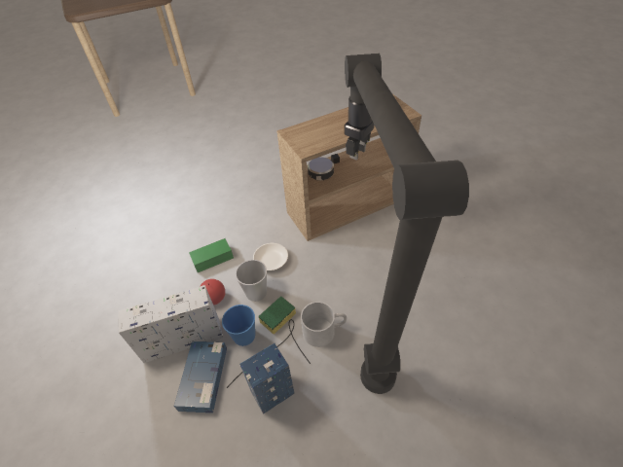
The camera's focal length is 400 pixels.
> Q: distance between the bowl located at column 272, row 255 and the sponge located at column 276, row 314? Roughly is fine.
25 cm
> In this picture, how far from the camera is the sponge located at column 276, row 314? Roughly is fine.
115 cm
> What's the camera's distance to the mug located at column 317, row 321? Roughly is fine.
117 cm
